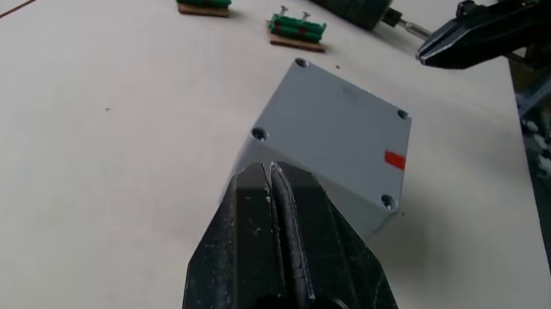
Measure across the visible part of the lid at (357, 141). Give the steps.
Actual span ~ 7.0 cm
Opposite edges: (272, 97), (404, 166)
Span in pixels = sqrt((404 - 272)**2 + (166 - 97)**2) = 149 px
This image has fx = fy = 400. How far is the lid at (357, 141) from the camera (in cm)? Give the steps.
Distance from the camera = focal length * actual span / span in pixels = 400 * 7.0 / 149 = 18.8 cm
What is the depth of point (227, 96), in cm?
26.9
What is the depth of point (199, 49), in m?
0.295
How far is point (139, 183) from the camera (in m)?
0.205
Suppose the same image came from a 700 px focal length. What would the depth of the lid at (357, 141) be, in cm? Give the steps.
Distance from the camera = focal length * actual span / span in pixels = 700 * 7.0 / 149 = 32.9 cm
